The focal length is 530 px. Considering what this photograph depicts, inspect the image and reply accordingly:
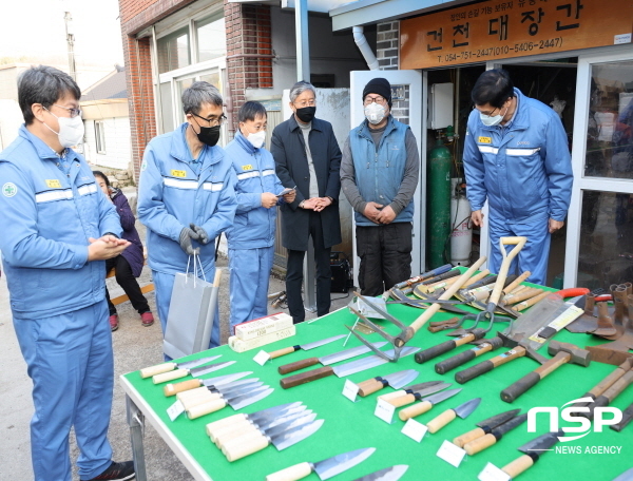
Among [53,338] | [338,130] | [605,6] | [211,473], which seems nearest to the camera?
[211,473]

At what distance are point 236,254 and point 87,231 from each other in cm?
161

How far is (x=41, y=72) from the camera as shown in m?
2.52

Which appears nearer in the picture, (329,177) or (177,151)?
(177,151)

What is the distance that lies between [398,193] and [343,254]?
216cm

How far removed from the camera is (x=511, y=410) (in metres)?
1.82

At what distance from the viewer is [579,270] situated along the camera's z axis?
477 cm

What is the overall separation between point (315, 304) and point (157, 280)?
2.41 m

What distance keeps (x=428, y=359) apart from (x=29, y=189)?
1.96 meters

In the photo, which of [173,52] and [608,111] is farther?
[173,52]

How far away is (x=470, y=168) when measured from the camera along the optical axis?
407 centimetres

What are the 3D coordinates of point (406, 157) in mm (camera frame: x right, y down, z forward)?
(750, -689, 4375)

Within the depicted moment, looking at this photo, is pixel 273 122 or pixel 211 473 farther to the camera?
pixel 273 122

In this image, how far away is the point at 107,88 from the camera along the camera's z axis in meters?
27.2

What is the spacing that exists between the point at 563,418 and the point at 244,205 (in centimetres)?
276

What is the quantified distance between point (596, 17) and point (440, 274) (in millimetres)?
2450

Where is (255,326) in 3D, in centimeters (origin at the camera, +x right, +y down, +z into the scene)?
(-28, 40, 247)

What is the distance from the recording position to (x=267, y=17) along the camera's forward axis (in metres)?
6.96

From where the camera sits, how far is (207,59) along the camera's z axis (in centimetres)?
864

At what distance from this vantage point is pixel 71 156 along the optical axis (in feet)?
8.95

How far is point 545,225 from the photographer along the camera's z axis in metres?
3.73

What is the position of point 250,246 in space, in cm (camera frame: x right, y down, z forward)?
(-52, 5, 416)

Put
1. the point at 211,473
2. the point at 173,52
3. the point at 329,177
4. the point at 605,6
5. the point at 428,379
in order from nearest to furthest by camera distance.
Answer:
the point at 211,473, the point at 428,379, the point at 605,6, the point at 329,177, the point at 173,52
